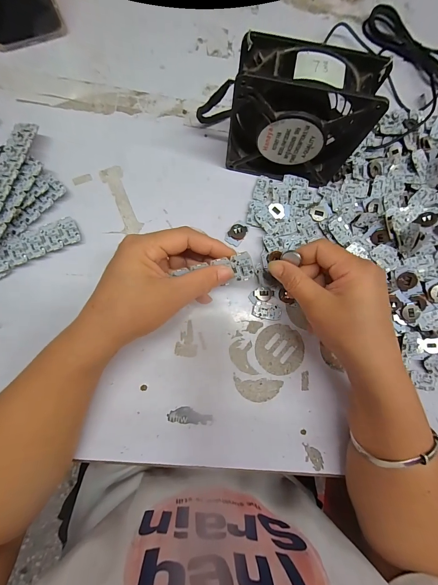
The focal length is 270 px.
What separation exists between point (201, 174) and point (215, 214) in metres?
0.051

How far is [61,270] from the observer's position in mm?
280

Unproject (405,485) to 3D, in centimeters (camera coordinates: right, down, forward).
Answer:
(15.6, 16.2, 22.3)

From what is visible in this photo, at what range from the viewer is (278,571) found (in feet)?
0.581

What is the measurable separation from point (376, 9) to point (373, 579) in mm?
622

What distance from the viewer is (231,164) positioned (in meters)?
0.303

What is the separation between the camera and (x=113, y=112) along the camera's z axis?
1.021 ft

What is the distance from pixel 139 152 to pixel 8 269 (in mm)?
187

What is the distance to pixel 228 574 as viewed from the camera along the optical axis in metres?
0.171

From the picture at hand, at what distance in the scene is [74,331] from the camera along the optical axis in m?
0.200

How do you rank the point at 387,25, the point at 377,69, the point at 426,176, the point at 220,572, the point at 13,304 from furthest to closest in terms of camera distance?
the point at 387,25, the point at 426,176, the point at 13,304, the point at 377,69, the point at 220,572

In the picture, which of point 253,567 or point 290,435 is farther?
point 290,435

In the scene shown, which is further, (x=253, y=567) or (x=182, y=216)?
(x=182, y=216)

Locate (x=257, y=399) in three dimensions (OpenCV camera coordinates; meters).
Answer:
(0.041, 0.114, 0.282)

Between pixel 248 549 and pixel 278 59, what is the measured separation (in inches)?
14.50

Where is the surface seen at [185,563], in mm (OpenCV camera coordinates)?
(-22, 178, 175)

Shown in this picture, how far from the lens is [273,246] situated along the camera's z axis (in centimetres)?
29.4

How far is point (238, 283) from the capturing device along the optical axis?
29.6cm

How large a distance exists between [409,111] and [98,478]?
0.649 m

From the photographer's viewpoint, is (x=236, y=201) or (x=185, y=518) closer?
(x=185, y=518)

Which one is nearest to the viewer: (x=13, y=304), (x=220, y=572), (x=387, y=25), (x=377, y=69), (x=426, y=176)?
(x=220, y=572)

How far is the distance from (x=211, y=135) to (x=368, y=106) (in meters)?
0.173

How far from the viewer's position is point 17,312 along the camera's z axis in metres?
0.268
